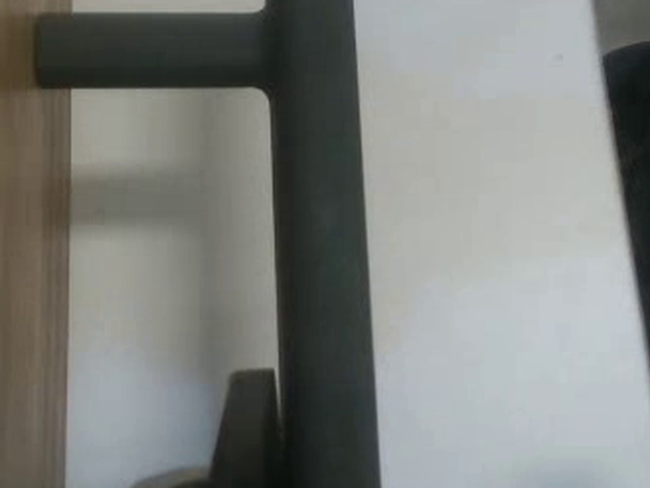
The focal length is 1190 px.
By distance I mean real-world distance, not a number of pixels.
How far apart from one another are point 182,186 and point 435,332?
6.8 cm

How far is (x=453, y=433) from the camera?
0.27 m

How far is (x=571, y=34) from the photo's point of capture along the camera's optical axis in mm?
298

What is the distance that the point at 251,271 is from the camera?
0.27 metres

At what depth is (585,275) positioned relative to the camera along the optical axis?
0.925ft

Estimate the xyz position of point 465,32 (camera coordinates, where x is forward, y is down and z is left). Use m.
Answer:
(0.294, -0.053, -0.035)

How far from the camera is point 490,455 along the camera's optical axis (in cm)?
26.9

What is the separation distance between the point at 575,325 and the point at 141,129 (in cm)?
11.1

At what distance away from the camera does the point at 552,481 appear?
10.61 inches

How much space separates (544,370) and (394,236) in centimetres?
4.6

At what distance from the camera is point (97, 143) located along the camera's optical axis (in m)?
0.28

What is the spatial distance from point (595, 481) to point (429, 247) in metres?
0.06

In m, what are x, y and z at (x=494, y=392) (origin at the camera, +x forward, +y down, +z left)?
(0.273, 0.034, -0.039)

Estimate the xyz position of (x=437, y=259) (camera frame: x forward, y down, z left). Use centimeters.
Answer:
(27.9, 0.4, -2.6)

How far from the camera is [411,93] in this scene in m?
0.29

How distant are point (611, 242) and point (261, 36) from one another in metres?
0.13

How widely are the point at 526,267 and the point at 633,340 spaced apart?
0.03 meters

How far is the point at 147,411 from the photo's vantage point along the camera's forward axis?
26.4 cm
